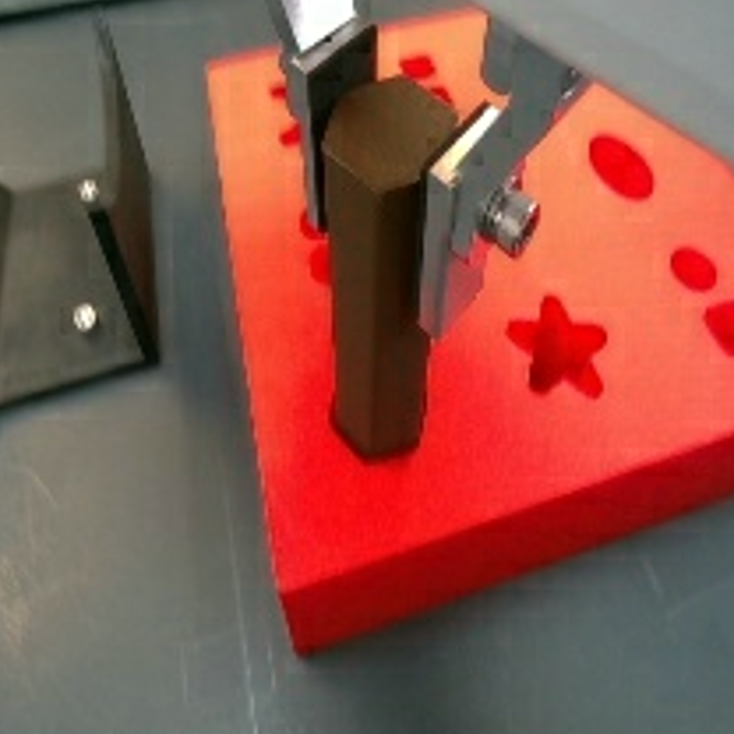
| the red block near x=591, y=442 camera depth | 18.8cm |
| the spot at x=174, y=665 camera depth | 20.4cm |
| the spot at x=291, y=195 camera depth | 24.9cm |
